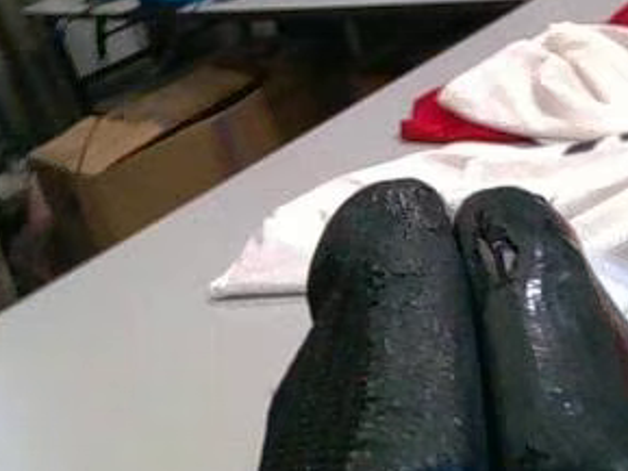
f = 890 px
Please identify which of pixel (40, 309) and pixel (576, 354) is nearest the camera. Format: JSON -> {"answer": "pixel (576, 354)"}
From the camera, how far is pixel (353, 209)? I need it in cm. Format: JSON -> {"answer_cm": 8.9}
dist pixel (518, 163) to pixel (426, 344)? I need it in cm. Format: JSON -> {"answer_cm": 55.9}
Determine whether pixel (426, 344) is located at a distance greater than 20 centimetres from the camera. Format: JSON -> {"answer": false}
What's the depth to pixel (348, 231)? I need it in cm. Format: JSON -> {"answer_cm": 8.5}
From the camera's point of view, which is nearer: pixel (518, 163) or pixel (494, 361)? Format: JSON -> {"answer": "pixel (494, 361)"}
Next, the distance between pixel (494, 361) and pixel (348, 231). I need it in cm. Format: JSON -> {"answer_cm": 2.2}
